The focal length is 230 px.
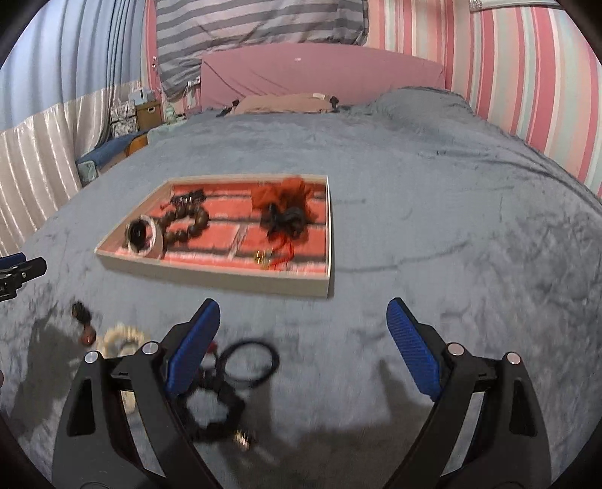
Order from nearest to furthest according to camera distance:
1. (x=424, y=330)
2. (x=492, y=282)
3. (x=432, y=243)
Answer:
(x=424, y=330), (x=492, y=282), (x=432, y=243)

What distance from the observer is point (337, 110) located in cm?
135.2

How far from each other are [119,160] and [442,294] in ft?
6.916

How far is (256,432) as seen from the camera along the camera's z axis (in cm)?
12.8

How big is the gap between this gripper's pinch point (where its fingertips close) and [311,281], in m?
0.087

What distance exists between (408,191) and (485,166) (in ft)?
0.854

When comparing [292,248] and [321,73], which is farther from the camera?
[321,73]

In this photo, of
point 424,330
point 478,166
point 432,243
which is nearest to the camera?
point 424,330

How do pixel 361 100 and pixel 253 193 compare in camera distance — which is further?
pixel 361 100

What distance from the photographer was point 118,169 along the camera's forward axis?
24.79 inches

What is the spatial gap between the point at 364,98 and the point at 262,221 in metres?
1.592

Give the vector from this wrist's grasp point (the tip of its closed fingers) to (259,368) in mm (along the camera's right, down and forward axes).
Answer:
(-36, 72, 43)

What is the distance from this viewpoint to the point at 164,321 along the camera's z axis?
20.2 centimetres

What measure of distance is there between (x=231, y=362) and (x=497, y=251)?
1.245 ft

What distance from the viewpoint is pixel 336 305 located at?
228mm

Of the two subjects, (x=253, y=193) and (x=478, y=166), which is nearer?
(x=253, y=193)

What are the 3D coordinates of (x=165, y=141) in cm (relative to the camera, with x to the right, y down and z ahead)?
(-58.9, -42.5, 82.5)

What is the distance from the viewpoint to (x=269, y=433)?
0.419 ft

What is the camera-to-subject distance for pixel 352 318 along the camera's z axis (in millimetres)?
216

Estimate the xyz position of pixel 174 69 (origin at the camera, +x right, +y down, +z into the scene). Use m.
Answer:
(-1.087, -1.469, 1.376)

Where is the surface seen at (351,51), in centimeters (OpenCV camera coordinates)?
(38.3, -141.4, 129.8)

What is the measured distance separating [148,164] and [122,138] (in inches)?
52.53

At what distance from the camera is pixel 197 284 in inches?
9.38

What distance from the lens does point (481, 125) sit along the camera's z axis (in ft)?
2.712

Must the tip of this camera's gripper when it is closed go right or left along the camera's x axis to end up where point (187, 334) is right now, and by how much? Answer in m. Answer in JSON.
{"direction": "left", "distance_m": 0.045}

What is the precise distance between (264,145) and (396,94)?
1.125 meters

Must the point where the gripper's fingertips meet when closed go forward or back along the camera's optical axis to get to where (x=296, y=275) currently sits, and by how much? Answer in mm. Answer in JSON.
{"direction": "forward", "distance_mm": 86}
